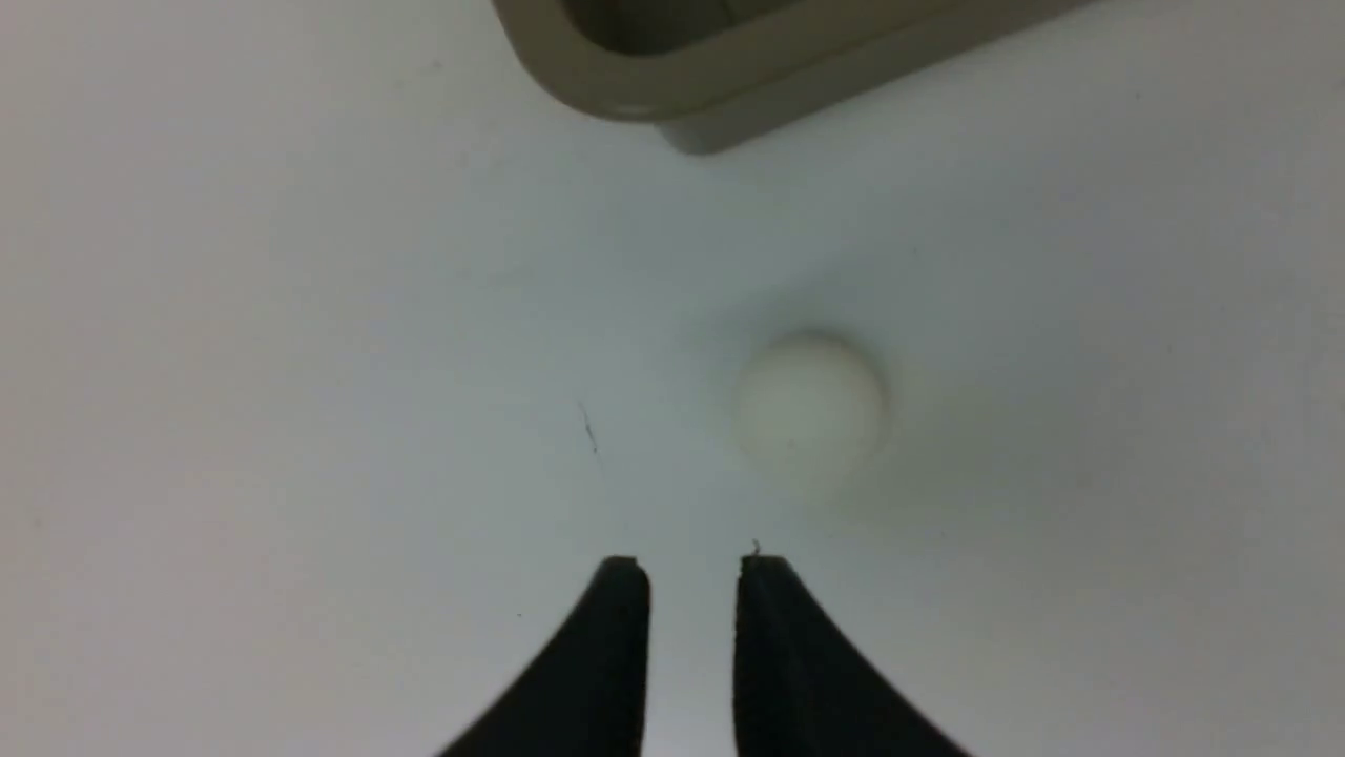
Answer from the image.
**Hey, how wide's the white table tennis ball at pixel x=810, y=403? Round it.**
4 cm

